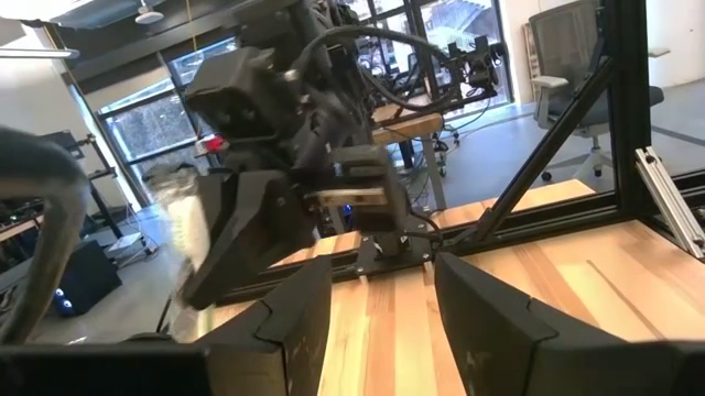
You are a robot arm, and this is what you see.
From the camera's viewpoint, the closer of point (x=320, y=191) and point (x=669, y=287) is point (x=320, y=191).
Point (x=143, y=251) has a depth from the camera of 389 cm.
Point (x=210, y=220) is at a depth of 20 cm.
